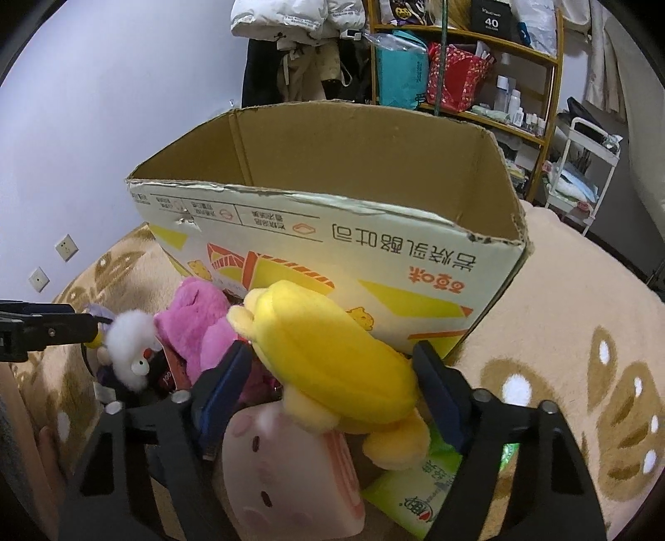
Q1. Say the depth of pixel <314, 452>.
a: 85 mm
b: 22 mm
c: 43 mm
A1. a

Q2. Find the depth of pixel <394, 234>.
a: 88 mm
b: 172 mm
A2. a

Q3. As seen in the photo, which lies farther from the camera: pixel <268, 165> or pixel <376, 243>?
a: pixel <376, 243>
b: pixel <268, 165>
A3. b

Q4. Tell me the distance from the viewpoint to pixel <317, 346>.
a: 85 mm
b: 44 mm
c: 23 mm
d: 166 mm
A4. a

Q5. Depth check: is pixel <294, 320> in front of pixel <538, 238> from the camera's point of view?
a: Yes
b: No
A5. a

Q6. Please give distance of pixel <294, 320> from pixel <394, 234>.
a: 84 mm
b: 48 mm
c: 147 mm
A6. b

